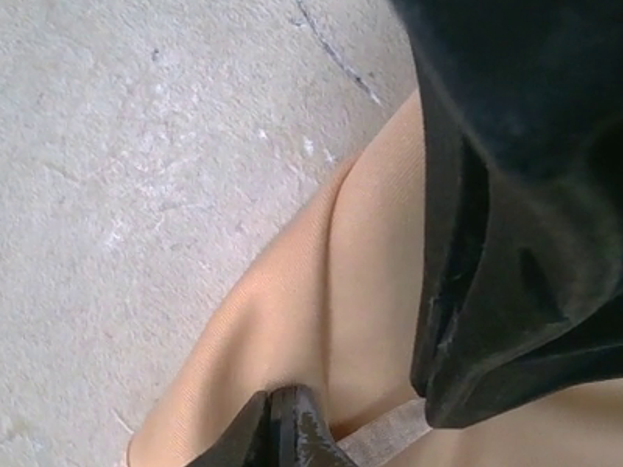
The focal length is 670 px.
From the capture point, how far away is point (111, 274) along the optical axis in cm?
16.1

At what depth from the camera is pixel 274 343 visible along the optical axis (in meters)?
0.15

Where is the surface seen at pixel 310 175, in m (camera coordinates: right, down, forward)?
(0.000, -0.012, 0.146)

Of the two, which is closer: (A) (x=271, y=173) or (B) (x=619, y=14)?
(B) (x=619, y=14)

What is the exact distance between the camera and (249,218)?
0.496 ft

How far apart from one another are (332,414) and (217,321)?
3.4 cm

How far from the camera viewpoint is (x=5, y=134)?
0.16 m

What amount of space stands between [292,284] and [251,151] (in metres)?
0.03

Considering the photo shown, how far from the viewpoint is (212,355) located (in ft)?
0.51

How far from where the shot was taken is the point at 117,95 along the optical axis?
151mm

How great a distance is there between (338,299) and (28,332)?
82mm

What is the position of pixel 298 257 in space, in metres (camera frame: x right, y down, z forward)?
(-0.003, 0.006, 0.147)

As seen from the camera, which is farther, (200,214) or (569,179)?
(200,214)

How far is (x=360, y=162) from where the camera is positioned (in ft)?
0.47

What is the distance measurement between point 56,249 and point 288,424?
7.8 cm

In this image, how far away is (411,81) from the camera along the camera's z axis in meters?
0.14

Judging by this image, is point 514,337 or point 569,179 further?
point 514,337

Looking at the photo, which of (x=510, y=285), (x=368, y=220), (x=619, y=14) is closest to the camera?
(x=619, y=14)

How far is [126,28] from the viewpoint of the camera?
0.15m

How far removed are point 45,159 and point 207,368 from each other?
6.2cm

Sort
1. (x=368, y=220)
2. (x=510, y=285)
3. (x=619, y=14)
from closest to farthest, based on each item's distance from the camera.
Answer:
1. (x=619, y=14)
2. (x=510, y=285)
3. (x=368, y=220)

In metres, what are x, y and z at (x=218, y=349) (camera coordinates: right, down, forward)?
(-0.021, 0.027, 0.154)
